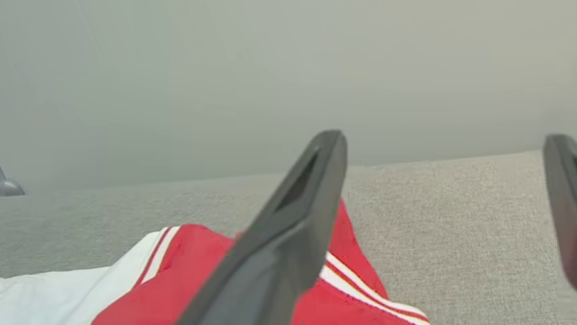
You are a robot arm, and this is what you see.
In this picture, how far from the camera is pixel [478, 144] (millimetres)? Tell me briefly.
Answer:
Roughly 641 mm from the viewpoint.
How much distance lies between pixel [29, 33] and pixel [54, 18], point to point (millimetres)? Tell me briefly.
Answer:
I get 53 mm.
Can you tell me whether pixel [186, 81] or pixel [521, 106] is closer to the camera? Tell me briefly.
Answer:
I'd say pixel [521, 106].
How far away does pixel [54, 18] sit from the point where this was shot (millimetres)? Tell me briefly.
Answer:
Looks like 767 mm.
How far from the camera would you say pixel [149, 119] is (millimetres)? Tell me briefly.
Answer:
806 mm.
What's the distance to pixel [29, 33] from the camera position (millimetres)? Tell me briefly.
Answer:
Somewhere near 795 mm.
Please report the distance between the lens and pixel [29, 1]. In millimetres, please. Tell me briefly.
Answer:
Pixel [29, 1] sits about 766 mm away.
